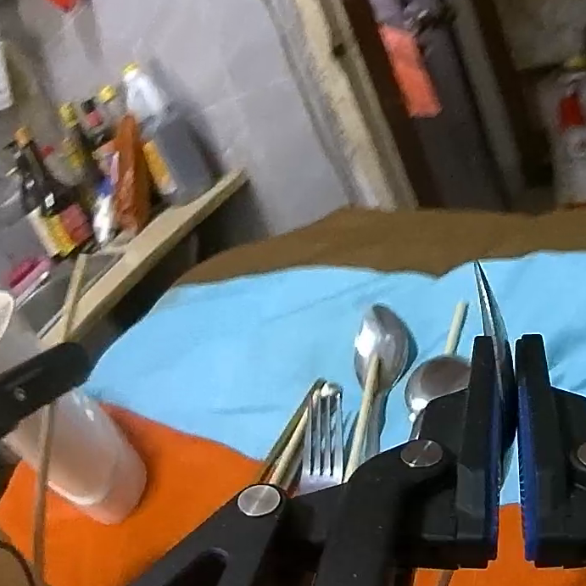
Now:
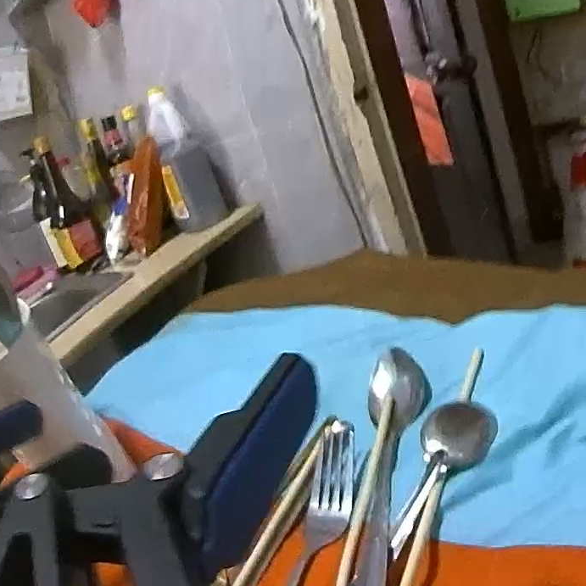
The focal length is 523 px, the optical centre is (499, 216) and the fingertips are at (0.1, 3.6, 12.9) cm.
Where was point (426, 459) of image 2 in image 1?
[412, 418]
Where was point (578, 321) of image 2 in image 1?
[564, 267]
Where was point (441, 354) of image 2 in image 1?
[425, 309]
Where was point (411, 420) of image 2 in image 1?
[397, 378]
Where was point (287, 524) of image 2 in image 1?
[281, 494]
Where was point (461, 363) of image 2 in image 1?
[446, 316]
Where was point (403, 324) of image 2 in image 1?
[386, 280]
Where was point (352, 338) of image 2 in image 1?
[337, 298]
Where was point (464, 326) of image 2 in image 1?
[447, 277]
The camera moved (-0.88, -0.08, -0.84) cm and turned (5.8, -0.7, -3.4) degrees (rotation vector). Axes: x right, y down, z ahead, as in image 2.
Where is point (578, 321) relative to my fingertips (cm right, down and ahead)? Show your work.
Match in image 1: (564, 267)
Lens distortion: too large to triangulate
Depth by eye: about 28.9 cm
Right of the camera: about 4.5 cm
Down from the camera: about 6.0 cm
From the fingertips = (right, down, depth) - fingertips = (4.5, 6.0, 28.9) - (0.1, 3.6, 12.9) = (4.4, 2.4, 16.0) cm
If I closed now, would that point be between the fingertips? no
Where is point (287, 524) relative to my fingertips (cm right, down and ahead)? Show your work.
Match in image 1: (281, 494)
Lens distortion: large, but it has little effect on this depth
Without the rotation = (281, 494) rotated by (-5.8, 0.7, 3.4) degrees = (257, 550)
Disparity in x = 257 - 287 = -30 px
Pixels from centre = 257 - 499 = -242 px
Depth = (focal length * move right - pixels from centre * move ahead) / disparity = (523 * (-0.88) - (-242) * (-0.84)) / (-30) = (-460.24 - 203.28) / (-30) = -663.52 / (-30) = 22.1 cm
Right of the camera: about -11.0 cm
Down from the camera: about 16.1 cm
From the fingertips = (right, down, depth) - fingertips = (-11.0, 16.1, 22.1) - (0.1, 3.6, 12.9) = (-11.1, 12.5, 9.2) cm
If I closed now, would that point be between the fingertips? no
